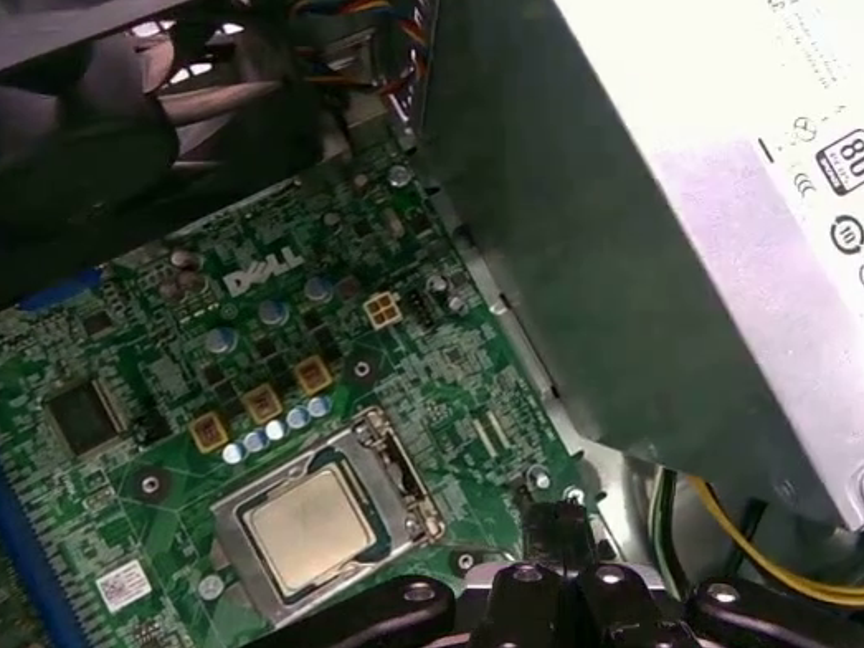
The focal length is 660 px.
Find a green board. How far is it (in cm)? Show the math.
Location: (129, 344)
Edges: (41, 538), (497, 324)
Apparent span = sqrt((497 - 41)^2 + (538 - 324)^2) = 504 px
Actual span ≈ 16.0 cm
Distance from the camera = focal length * actual span / apparent span = 660 * 16.0 / 504 = 21.0 cm
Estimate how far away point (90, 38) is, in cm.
9.1
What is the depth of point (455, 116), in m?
0.192
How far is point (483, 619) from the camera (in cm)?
9.3
